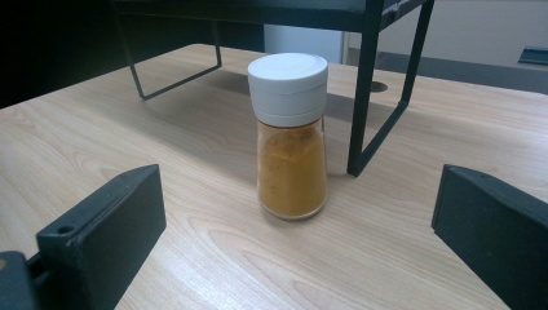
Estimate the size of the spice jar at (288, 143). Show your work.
True size: about 15.3 cm
Edges: (288, 53), (288, 218)
Size in pixels = 218 - 53 = 165 px
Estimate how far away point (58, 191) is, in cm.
34.2
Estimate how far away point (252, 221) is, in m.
0.288
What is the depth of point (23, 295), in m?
0.046
